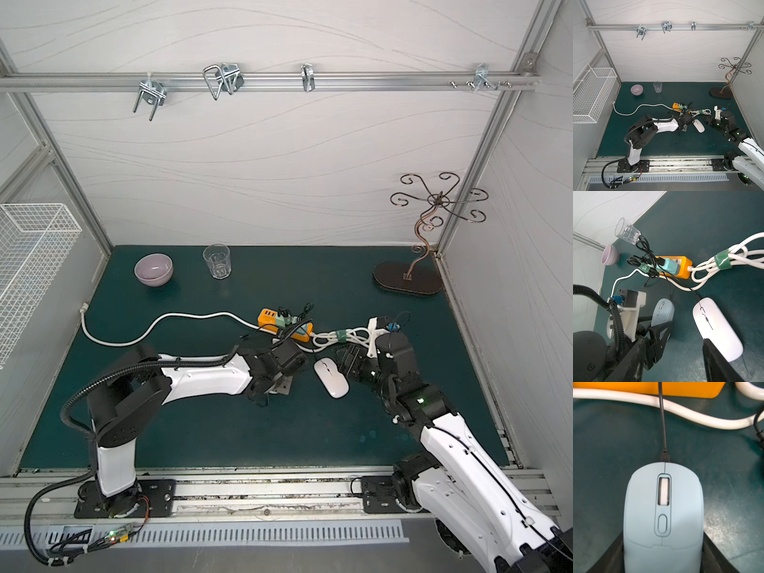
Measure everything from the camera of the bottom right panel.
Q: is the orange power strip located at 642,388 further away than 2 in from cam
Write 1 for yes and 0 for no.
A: 1
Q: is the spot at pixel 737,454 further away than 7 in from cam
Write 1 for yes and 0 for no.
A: 0
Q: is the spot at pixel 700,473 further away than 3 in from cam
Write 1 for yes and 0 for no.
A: 1
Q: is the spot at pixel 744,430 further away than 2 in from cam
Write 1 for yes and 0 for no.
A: 1
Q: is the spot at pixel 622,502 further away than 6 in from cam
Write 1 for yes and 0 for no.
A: 0
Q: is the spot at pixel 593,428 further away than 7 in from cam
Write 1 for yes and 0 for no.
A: 0
